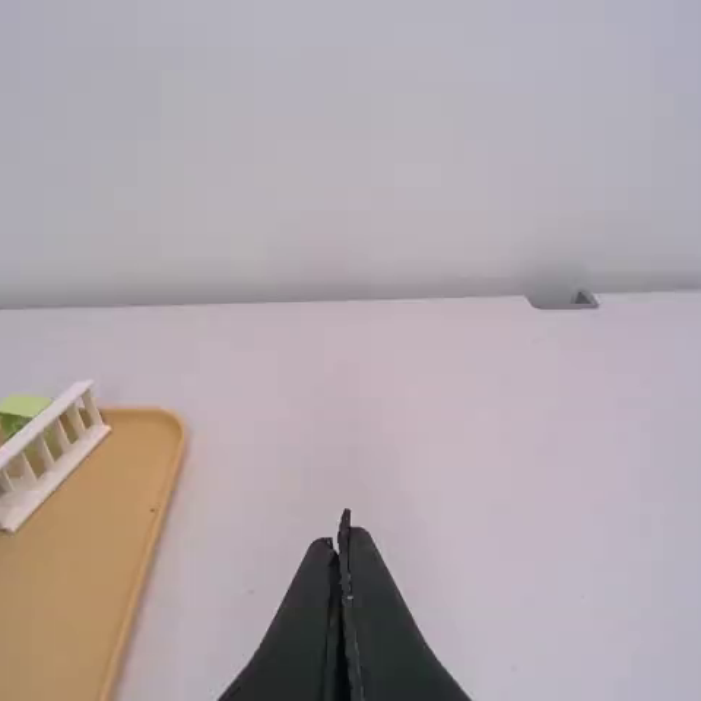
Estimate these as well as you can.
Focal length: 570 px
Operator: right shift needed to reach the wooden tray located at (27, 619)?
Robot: no
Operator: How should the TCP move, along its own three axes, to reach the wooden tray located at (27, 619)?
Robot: 15.3 centimetres to the left, 16.7 centimetres down, 12.3 centimetres forward
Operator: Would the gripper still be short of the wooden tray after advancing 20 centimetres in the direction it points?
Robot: no
